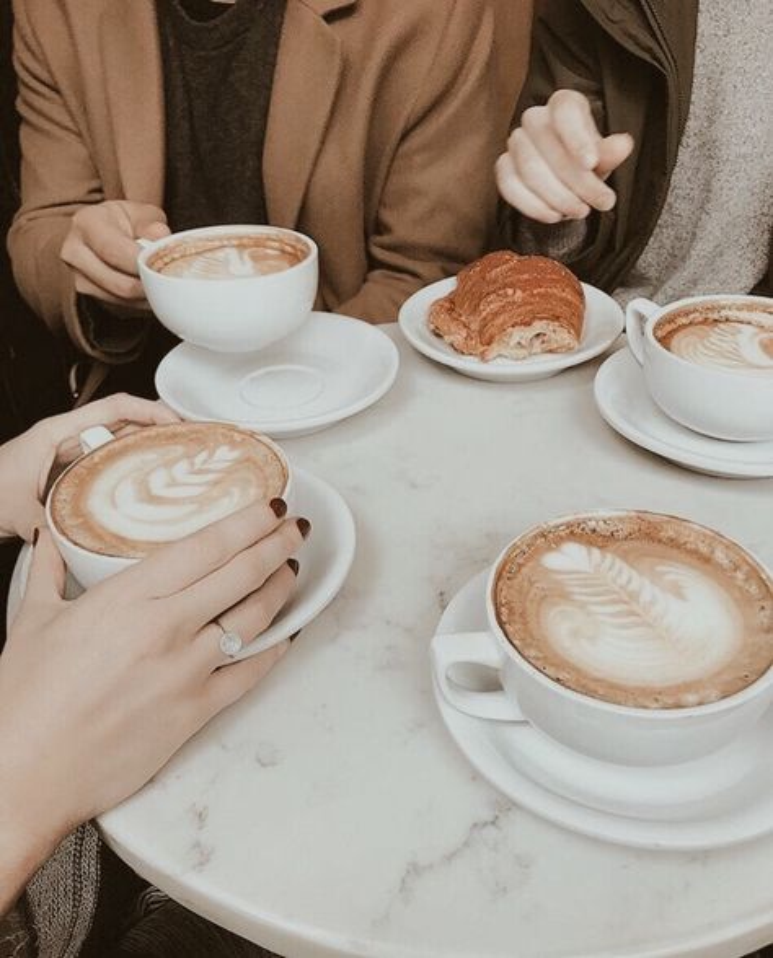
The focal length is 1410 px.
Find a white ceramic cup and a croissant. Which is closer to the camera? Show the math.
White ceramic cup: pixel (101, 562), depth: about 62.1 cm
Croissant: pixel (511, 308), depth: about 83.5 cm
Depths: 62.1 < 83.5
Closer: white ceramic cup
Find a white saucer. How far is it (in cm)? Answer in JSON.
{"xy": [313, 561], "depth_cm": 67.9}
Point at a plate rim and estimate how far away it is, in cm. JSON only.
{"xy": [307, 421], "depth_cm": 78.5}
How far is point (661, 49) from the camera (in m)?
0.950
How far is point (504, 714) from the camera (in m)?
0.582
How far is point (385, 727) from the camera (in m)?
0.612
